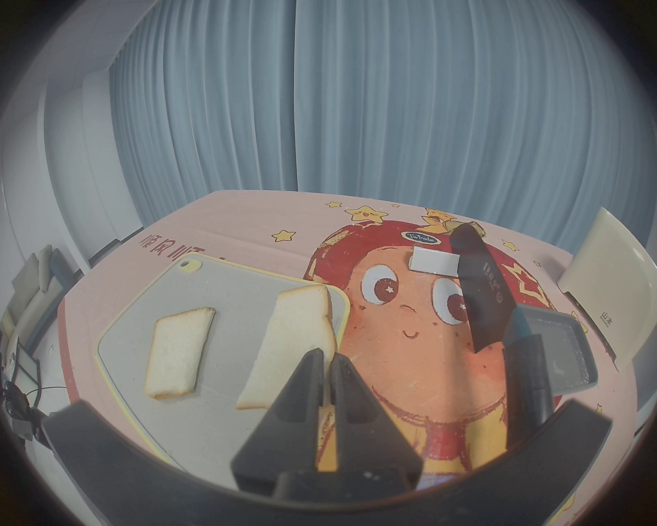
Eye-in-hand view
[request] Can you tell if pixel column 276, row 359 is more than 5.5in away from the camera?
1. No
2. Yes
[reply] 1
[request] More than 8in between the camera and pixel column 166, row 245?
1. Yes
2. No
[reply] 1
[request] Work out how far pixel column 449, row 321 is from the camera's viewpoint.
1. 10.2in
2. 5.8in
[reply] 2
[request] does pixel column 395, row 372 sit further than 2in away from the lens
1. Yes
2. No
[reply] 1
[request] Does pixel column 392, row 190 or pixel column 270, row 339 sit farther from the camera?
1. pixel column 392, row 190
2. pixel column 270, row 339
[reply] 1
